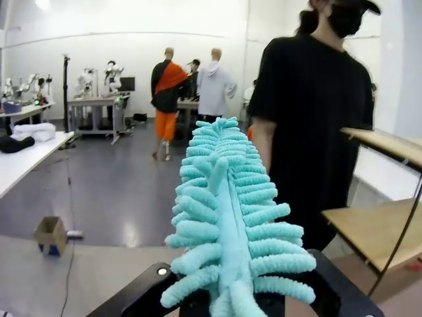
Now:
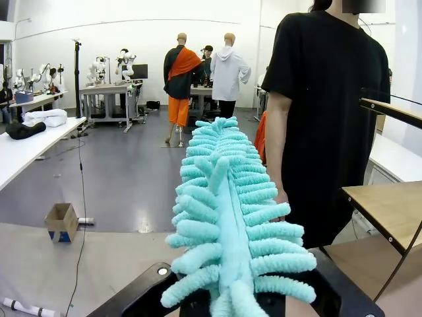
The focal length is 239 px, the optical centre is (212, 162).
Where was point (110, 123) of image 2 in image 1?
[97, 135]
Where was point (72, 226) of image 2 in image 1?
[61, 239]
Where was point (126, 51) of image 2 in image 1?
[114, 63]
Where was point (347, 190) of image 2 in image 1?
[327, 213]
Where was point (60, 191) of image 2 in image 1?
[49, 204]
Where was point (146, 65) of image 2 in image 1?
[133, 78]
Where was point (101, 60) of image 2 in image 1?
[89, 72]
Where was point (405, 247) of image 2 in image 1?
[381, 269]
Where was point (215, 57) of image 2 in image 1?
[202, 72]
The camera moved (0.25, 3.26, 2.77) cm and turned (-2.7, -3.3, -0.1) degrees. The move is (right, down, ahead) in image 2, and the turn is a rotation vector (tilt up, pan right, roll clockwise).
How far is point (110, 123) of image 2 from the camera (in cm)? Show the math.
Match in image 1: (97, 135)
Lens distortion: too large to triangulate
Estimated depth ≈ 436.6 cm
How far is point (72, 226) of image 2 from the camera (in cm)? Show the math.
Match in image 1: (61, 239)
Lens distortion: too large to triangulate
Estimated depth ≈ 157.1 cm
